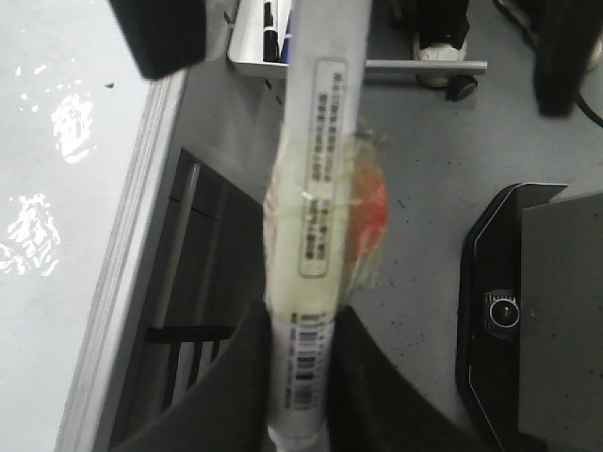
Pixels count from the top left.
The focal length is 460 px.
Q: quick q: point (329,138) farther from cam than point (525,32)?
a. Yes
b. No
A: b. No
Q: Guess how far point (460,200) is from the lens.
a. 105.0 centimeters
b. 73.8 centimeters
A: a. 105.0 centimeters
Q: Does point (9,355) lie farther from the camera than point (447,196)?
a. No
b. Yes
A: a. No
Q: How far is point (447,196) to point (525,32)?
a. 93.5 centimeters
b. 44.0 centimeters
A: b. 44.0 centimeters
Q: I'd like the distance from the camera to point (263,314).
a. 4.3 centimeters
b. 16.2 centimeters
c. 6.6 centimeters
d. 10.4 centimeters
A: d. 10.4 centimeters
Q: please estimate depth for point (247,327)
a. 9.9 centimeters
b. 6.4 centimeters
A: a. 9.9 centimeters
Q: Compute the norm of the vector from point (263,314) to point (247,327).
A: 0.6 centimeters
